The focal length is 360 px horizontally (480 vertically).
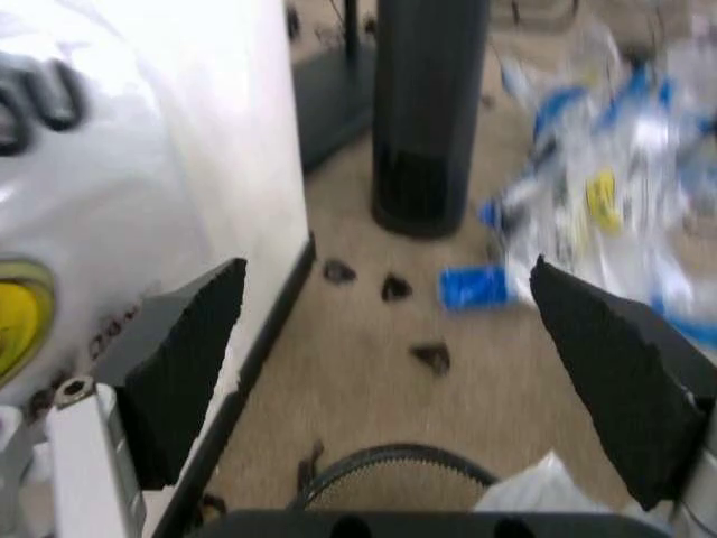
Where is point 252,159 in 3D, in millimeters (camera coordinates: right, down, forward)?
(-152, -124, 532)

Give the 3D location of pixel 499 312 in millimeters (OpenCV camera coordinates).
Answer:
(293, 61, 744)

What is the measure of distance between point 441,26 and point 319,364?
53.0cm

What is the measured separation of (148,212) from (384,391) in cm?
47.2

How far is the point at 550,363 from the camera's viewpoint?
657 millimetres

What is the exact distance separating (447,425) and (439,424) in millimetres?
13

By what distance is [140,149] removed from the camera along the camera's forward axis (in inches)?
10.42

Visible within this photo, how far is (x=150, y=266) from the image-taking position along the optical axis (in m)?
0.302

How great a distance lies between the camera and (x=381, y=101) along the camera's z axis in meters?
0.832

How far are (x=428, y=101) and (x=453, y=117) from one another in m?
0.062

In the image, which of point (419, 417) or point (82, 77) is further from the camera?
point (419, 417)

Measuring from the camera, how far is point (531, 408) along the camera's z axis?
0.604 meters

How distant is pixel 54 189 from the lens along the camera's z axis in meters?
0.229

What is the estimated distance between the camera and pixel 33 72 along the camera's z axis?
0.204m

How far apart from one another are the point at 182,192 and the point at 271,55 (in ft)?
0.980

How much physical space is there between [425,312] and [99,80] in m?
0.640

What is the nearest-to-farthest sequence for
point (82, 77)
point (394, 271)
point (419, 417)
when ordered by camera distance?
point (82, 77) < point (419, 417) < point (394, 271)

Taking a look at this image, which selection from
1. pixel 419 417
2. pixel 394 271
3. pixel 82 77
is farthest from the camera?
pixel 394 271

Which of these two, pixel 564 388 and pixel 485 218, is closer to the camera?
pixel 564 388

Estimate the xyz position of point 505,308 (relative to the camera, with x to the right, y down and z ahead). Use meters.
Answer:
(0.307, 0.056, 0.745)

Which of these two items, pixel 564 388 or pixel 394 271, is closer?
pixel 564 388

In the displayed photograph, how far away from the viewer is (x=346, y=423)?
0.620 m

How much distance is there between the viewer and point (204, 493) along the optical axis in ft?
1.842
